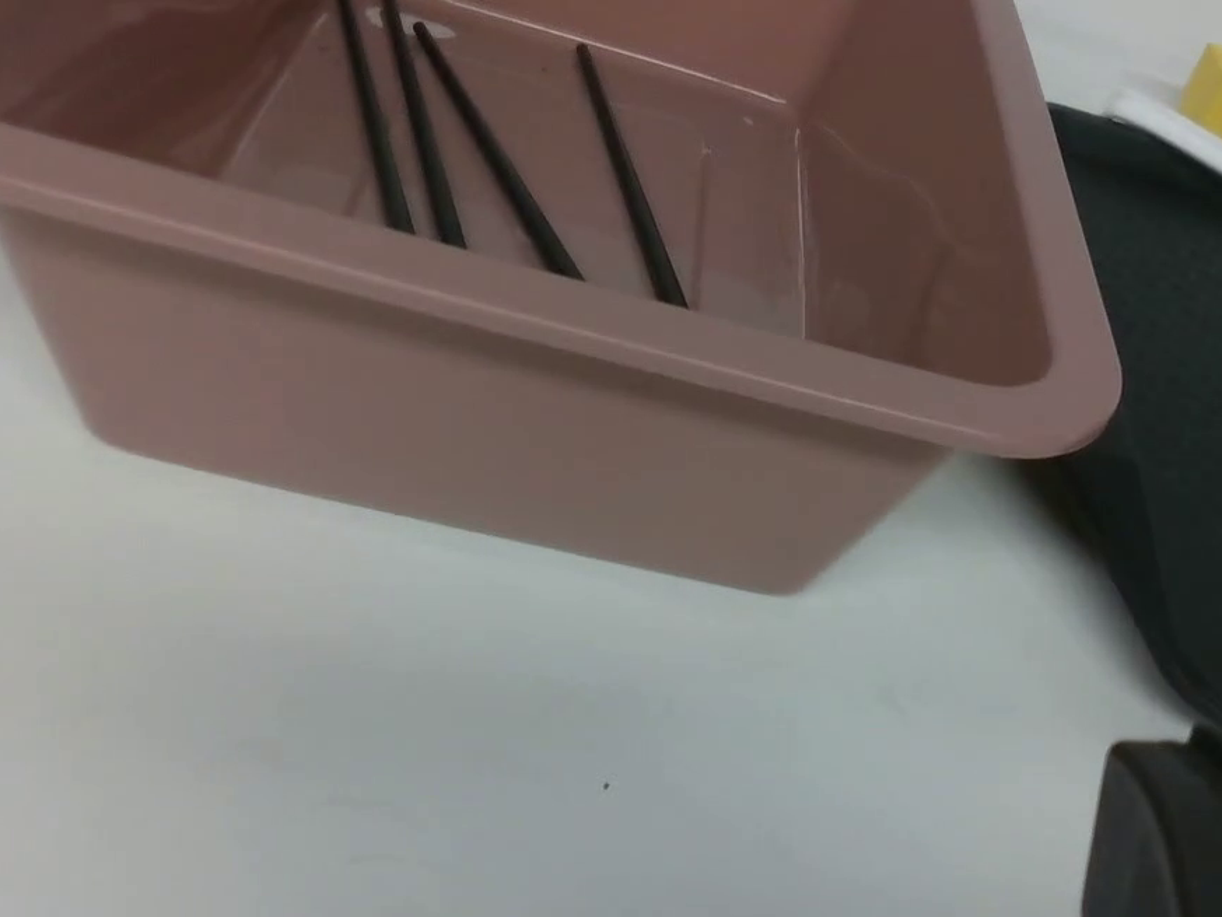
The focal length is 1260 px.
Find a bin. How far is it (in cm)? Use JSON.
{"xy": [630, 345], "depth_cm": 20.5}
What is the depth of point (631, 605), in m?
0.29
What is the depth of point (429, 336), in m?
0.22
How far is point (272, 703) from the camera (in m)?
0.25
